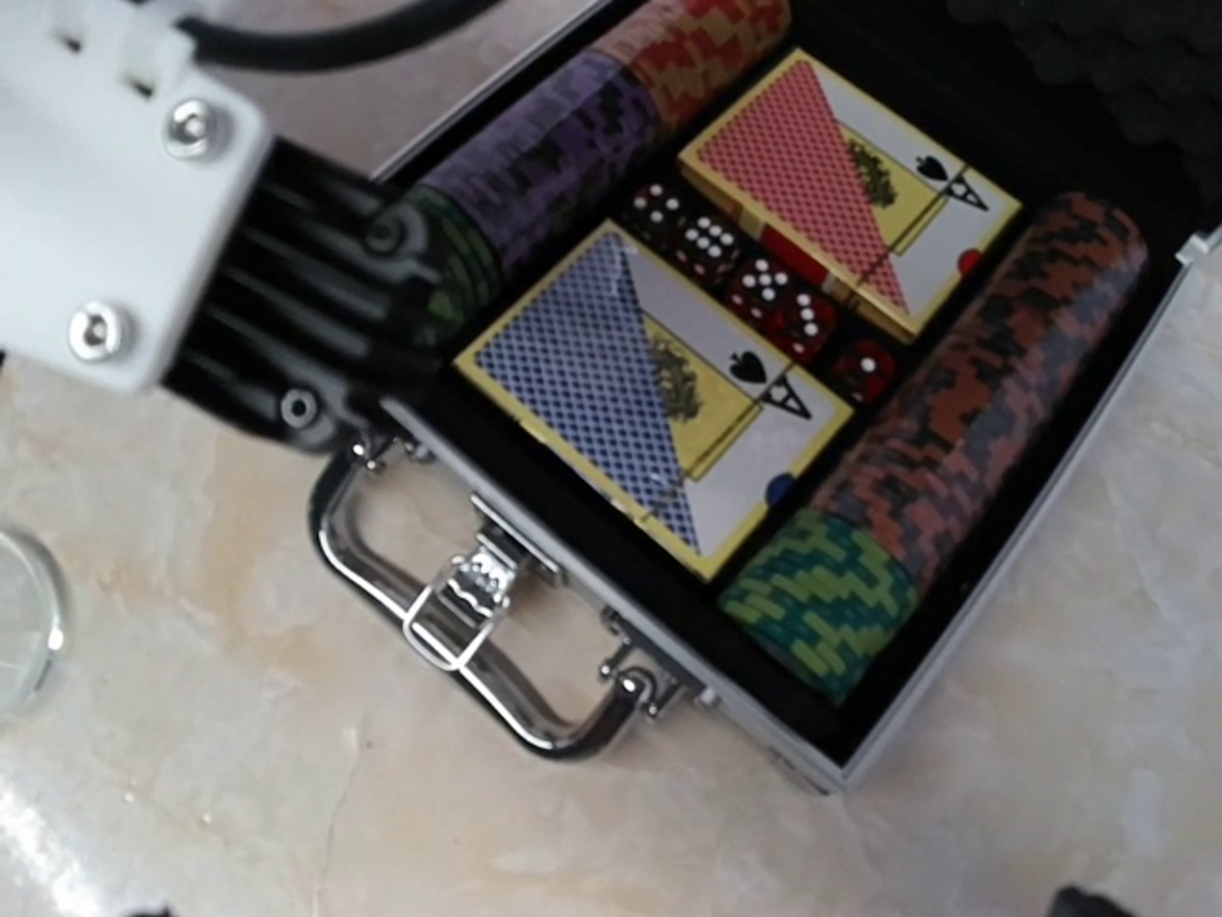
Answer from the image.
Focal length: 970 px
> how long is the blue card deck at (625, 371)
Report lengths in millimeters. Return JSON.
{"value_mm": 88}
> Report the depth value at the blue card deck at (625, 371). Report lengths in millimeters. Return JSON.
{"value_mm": 261}
